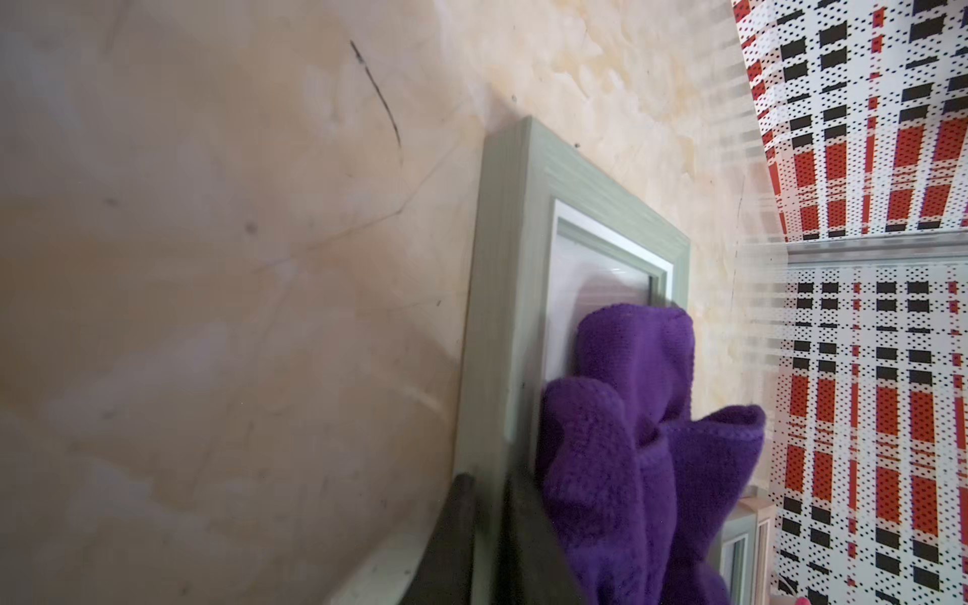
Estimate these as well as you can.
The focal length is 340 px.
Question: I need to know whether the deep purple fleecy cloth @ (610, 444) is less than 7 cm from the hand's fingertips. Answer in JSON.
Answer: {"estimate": true}

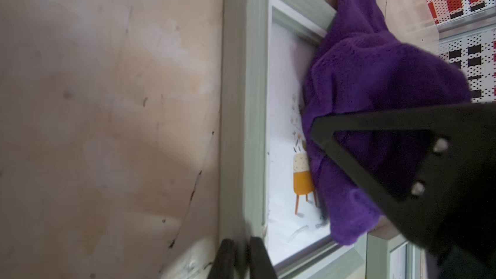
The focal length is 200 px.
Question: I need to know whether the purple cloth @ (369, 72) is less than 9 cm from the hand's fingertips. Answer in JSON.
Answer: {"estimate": false}

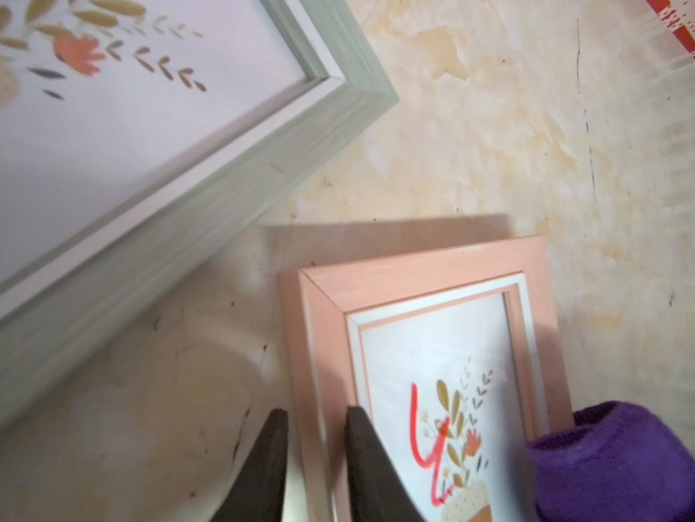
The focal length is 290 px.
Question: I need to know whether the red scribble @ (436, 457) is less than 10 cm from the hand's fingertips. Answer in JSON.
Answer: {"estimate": true}

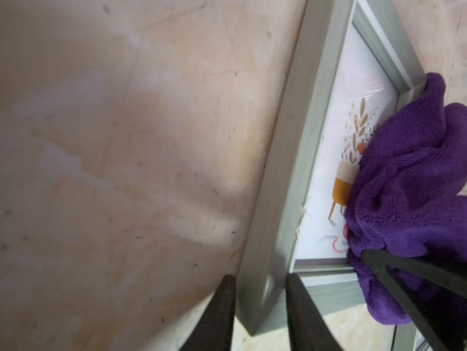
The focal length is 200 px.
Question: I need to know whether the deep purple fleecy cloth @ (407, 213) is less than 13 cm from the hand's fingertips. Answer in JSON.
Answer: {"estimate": true}

